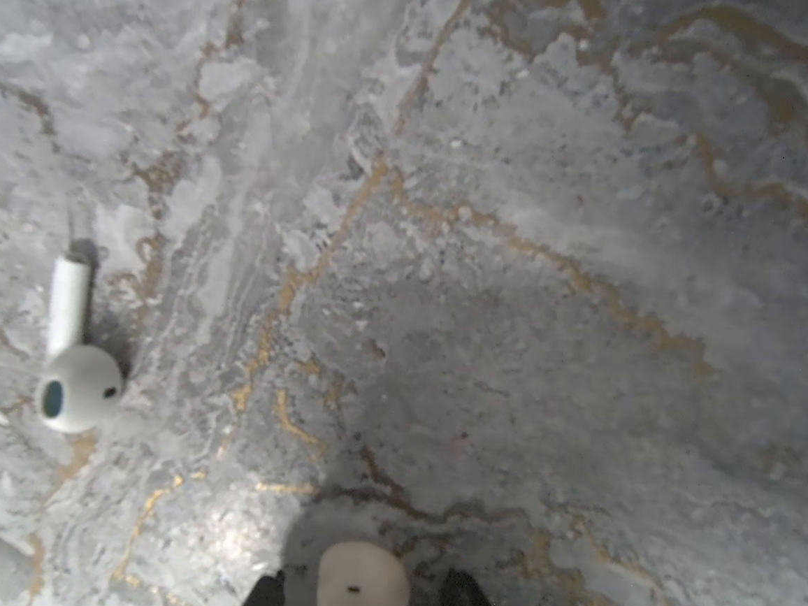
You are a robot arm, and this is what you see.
To approach the cream earbud at (361, 585) from the side away from the white earbud at (76, 377), do I come in from the left or right, in the camera view? Answer: right
Sweeping a sheet leftward across the whole view, which ends up covered last: the cream earbud at (361, 585) or the white earbud at (76, 377)? Answer: the white earbud
